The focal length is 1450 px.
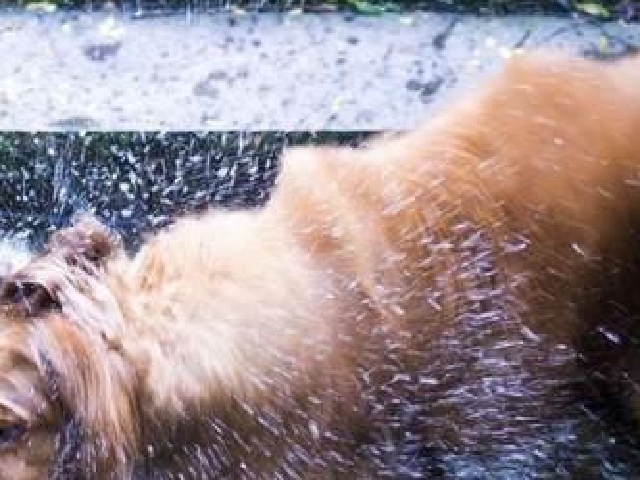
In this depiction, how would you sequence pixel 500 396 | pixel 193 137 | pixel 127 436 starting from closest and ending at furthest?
1. pixel 127 436
2. pixel 500 396
3. pixel 193 137

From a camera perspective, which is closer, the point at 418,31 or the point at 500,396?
the point at 500,396

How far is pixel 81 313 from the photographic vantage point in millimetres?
3312

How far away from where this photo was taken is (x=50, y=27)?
17.4 feet

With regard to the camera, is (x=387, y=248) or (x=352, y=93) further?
(x=352, y=93)

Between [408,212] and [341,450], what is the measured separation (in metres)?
0.62

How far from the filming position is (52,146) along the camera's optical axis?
4924 mm

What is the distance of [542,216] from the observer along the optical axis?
371cm

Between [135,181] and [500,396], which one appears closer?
[500,396]

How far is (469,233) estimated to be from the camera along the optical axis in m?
3.68

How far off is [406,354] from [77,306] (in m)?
0.85

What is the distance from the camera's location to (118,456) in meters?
3.29

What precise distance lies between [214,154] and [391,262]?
4.94ft

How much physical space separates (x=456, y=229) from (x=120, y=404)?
980 mm

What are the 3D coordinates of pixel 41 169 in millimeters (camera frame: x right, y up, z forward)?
(-966, 243, 4980)

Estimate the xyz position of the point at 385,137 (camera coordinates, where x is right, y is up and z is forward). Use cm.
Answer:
(21, 33, 468)

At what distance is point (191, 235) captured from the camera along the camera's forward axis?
3.55 m

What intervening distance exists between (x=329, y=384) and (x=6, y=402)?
777mm

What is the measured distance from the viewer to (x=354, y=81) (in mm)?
5085

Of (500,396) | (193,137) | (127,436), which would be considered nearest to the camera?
(127,436)

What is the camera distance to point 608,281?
3814mm

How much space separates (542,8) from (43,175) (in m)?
1.99

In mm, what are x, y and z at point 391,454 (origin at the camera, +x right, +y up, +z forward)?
(180, -543, 3675)
